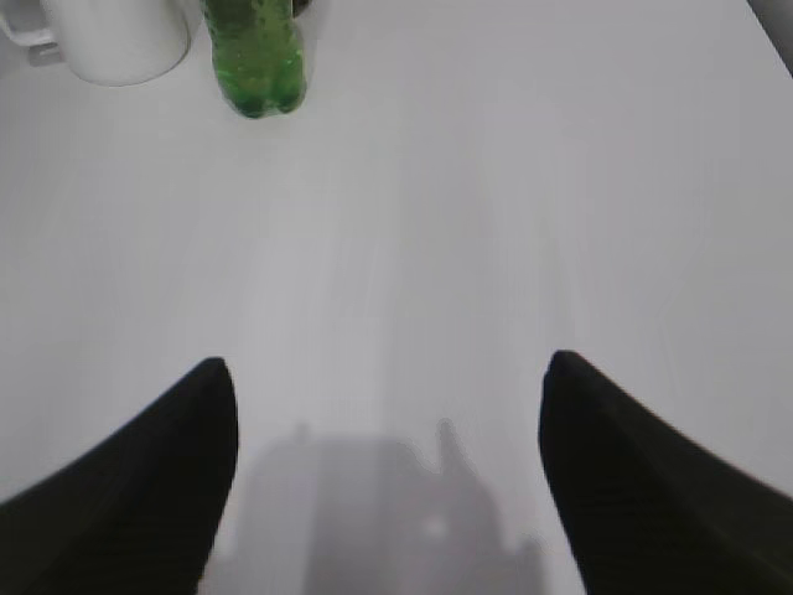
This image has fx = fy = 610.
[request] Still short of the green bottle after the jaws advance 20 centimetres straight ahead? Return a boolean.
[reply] True
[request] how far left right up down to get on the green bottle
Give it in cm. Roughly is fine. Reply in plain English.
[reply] Jog 8 centimetres to the left and 5 centimetres up.
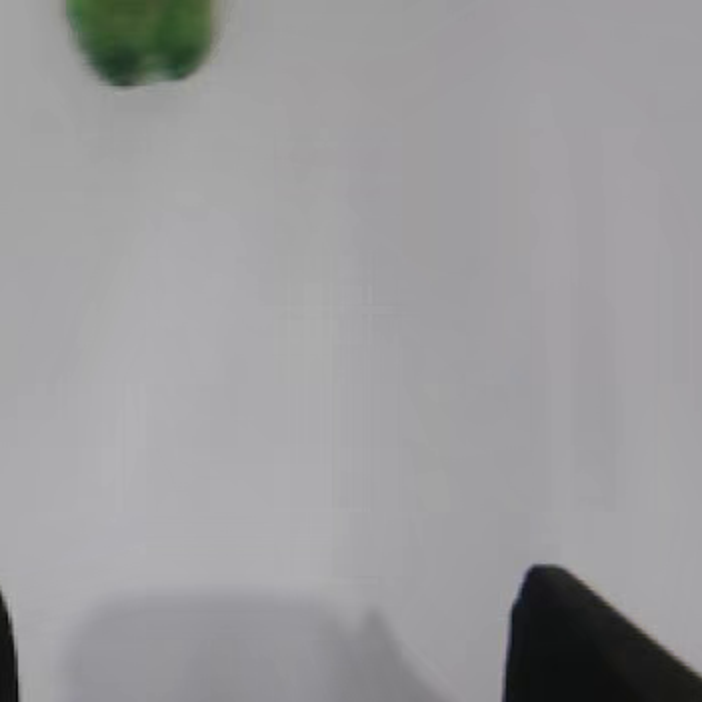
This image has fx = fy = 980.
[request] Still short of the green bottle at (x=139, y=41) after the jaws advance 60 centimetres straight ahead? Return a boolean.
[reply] False
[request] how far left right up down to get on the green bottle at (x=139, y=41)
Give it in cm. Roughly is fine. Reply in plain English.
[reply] Jog 4 centimetres to the left and 6 centimetres up.
